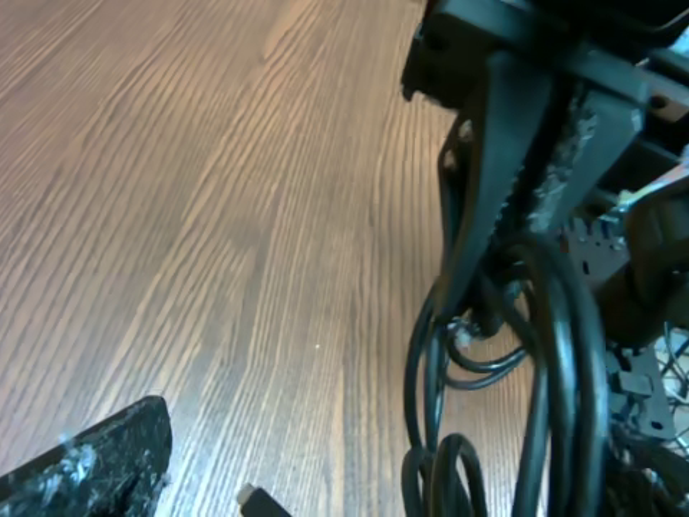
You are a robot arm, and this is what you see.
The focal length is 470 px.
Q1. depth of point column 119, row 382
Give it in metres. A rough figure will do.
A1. 0.34 m

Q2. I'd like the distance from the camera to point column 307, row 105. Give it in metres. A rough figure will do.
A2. 0.55 m

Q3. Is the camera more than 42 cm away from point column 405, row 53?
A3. yes

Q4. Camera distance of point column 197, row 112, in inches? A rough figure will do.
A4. 20 in

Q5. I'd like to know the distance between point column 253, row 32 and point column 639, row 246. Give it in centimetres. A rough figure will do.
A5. 53 cm

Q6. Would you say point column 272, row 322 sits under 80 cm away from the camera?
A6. yes

